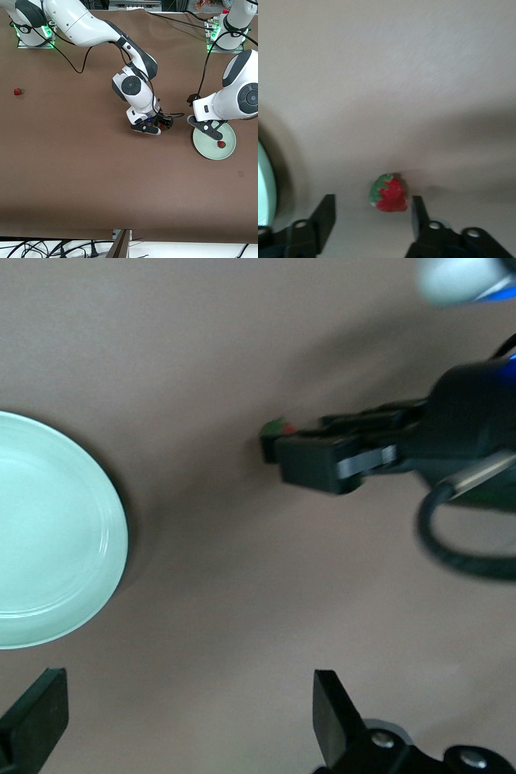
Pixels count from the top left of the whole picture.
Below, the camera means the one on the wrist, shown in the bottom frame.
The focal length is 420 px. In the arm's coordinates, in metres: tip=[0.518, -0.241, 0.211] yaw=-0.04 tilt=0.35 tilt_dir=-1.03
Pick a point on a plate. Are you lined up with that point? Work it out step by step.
Plate: at (33, 570)
Spot straight below the gripper: (156, 504)
Error right in the image ≈ -0.107 m
Error up in the image ≈ -0.046 m
Image right, in the arm's axes = (cos(yaw), sin(yaw)) = (cos(-0.04), sin(-0.04)) = (0.999, -0.040)
Image up, in the arm's axes = (-sin(yaw), cos(yaw)) = (0.040, 0.999)
Move = error right × image right + error up × image up = -0.107 × (0.999, -0.040) + (-0.046) × (0.040, 0.999) = (-0.109, -0.042) m
New position = tip + move = (0.518, -0.241) + (-0.109, -0.042) = (0.409, -0.283) m
Distance to move = √((-0.109)² + (-0.042)²) = 0.117 m
Lined up (within 0.02 m)? 0.117 ≥ 0.02, so no
